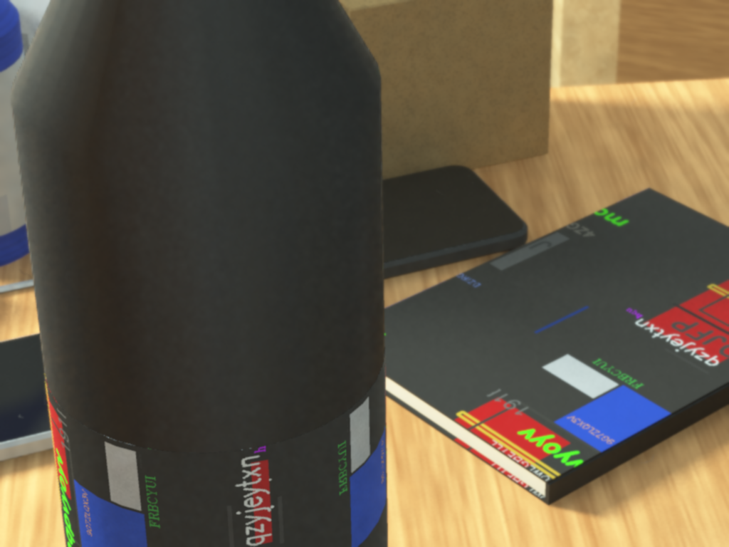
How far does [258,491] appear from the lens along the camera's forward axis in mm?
469

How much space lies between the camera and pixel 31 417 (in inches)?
28.68

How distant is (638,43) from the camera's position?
204.6cm

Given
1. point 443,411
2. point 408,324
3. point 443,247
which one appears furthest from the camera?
point 443,247

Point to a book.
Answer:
(572, 345)

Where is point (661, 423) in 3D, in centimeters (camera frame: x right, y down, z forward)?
(11.1, 5.6, 71.6)

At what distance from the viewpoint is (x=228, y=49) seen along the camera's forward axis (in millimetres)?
421

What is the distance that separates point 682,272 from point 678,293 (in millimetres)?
17

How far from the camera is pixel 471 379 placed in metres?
0.74

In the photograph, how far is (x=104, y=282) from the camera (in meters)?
0.44

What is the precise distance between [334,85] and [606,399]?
0.32 metres

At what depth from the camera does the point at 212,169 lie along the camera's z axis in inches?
16.59

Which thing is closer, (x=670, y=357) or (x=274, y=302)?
(x=274, y=302)

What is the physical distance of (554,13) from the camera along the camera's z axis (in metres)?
2.64

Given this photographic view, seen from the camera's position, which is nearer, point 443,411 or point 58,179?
point 58,179

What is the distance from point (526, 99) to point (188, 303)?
48.5 cm

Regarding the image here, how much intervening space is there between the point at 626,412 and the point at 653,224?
14.4 cm

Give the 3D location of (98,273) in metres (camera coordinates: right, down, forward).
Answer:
(-0.061, 0.000, 0.441)
